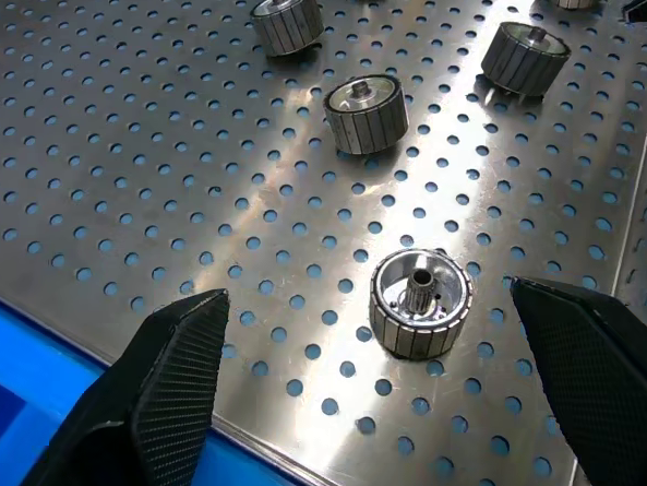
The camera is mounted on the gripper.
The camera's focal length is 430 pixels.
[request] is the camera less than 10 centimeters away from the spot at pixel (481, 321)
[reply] Nope.
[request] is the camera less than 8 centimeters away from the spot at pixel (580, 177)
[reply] Nope.
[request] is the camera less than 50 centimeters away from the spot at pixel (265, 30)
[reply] Yep.
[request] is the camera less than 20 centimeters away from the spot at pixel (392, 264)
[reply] Yep.
